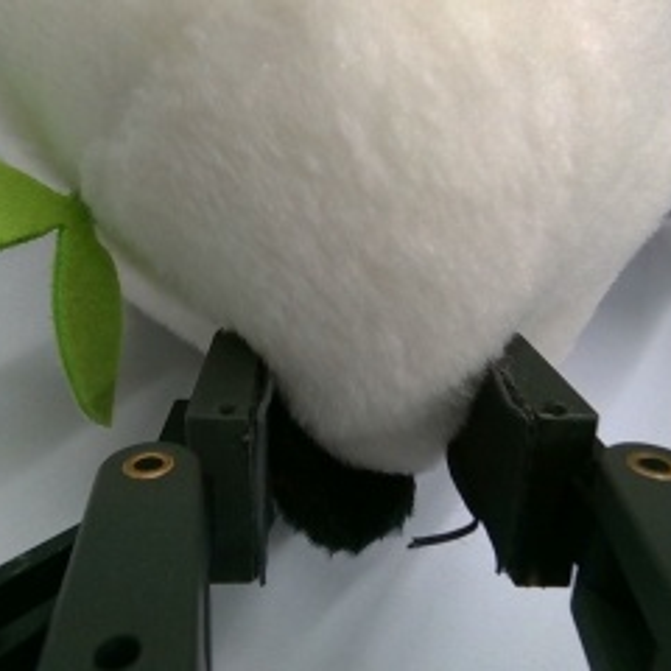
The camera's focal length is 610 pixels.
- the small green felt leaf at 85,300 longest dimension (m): 0.03
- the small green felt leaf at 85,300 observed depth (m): 0.10
